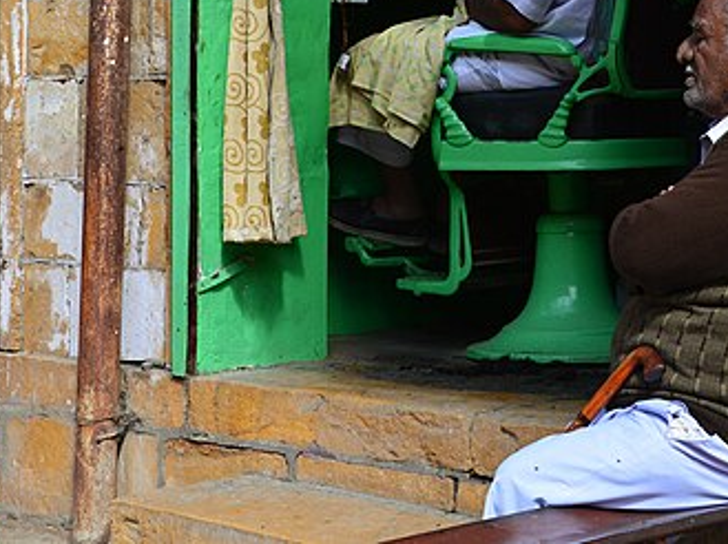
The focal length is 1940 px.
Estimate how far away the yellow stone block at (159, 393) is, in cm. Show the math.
Endpoints: (124, 396), (188, 396)
True size: about 19.3 cm
Apparent size = 188 - 124 = 64 px
Distance = focal length * true size / apparent size = 1940 * 19.3 / 64 = 585.0 cm
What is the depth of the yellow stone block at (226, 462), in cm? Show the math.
Endpoints: (162, 467), (285, 456)
True size: about 36.0 cm
Apparent size = sqrt((285 - 162)^2 + (467 - 456)^2) = 123 px
Distance = focal length * true size / apparent size = 1940 * 36.0 / 123 = 567.8 cm
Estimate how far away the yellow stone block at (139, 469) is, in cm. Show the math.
Endpoints: (136, 431), (135, 496)
True size: about 19.7 cm
Apparent size = sqrt((136 - 135)^2 + (496 - 431)^2) = 65 px
Distance = focal length * true size / apparent size = 1940 * 19.7 / 65 = 588.0 cm
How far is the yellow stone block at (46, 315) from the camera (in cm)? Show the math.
Endpoints: (53, 262), (49, 354)
True size: about 29.4 cm
Apparent size = sqrt((53 - 49)^2 + (354 - 262)^2) = 92 px
Distance = focal length * true size / apparent size = 1940 * 29.4 / 92 = 620.0 cm
